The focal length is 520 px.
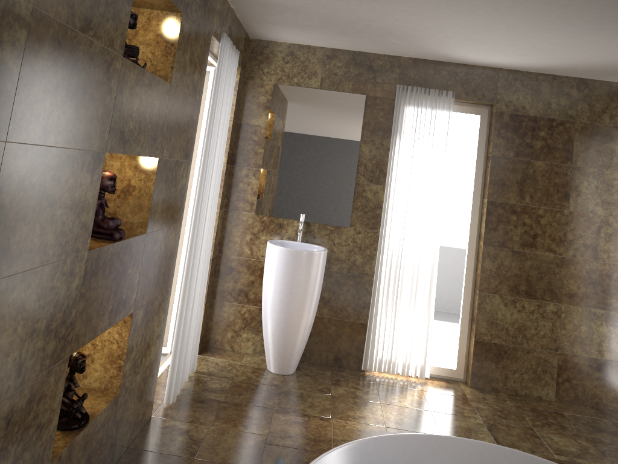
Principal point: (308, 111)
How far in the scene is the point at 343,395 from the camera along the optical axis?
3529mm

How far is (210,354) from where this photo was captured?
3937 mm

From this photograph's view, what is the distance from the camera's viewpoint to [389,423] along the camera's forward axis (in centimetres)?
321

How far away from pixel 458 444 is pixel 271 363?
1.50m

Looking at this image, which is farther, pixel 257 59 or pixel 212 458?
pixel 257 59

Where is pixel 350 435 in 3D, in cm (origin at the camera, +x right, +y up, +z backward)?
(22, -170, -274)

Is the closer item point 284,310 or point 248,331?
point 284,310

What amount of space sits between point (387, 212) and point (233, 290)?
137cm

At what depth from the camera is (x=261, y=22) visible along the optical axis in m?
3.86

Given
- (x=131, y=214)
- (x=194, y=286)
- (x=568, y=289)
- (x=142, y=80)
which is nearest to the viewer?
(x=142, y=80)

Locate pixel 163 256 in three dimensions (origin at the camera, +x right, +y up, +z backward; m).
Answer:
(-0.77, -0.76, -2.76)

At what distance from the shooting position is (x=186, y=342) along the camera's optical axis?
10.7ft

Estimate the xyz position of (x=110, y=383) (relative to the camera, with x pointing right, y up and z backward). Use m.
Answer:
(-0.90, -1.23, -2.37)

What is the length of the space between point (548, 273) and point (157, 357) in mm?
2941

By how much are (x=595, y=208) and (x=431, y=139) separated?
1.37 meters

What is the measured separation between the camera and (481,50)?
3.81 metres

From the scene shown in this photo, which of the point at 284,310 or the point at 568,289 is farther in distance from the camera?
the point at 568,289

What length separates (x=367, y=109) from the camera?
14.0ft

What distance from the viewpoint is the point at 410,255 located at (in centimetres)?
408

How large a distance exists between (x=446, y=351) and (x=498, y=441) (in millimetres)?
1762

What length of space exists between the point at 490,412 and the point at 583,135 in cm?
218

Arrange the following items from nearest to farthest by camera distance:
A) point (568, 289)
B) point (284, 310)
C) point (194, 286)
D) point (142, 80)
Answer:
point (142, 80), point (194, 286), point (284, 310), point (568, 289)

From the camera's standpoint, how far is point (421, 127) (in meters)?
4.22
